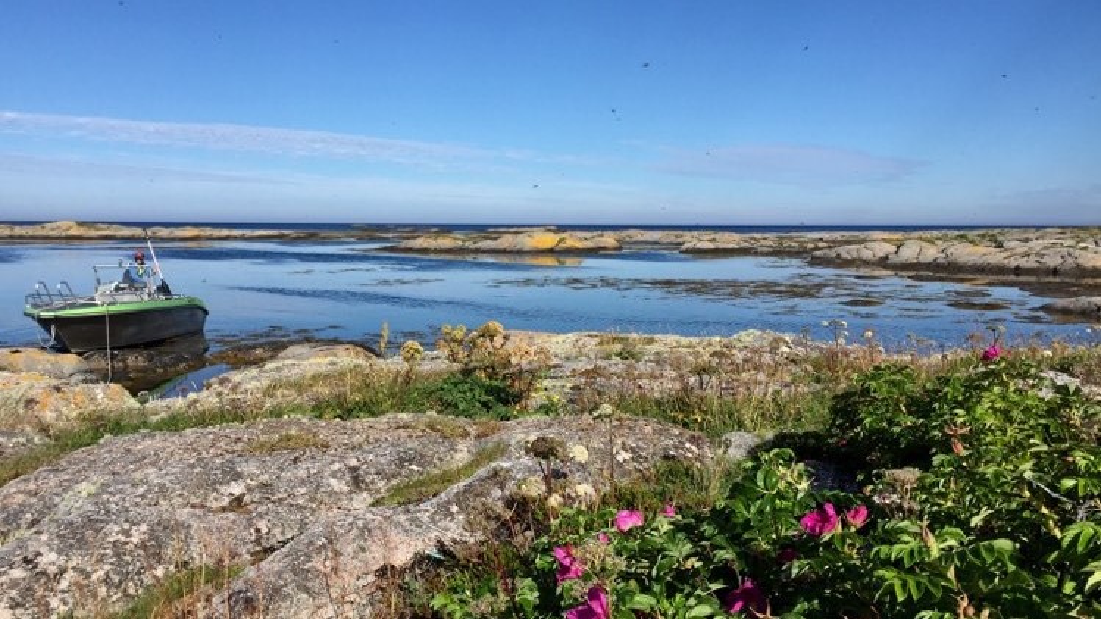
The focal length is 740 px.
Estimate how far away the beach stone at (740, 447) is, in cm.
651.6
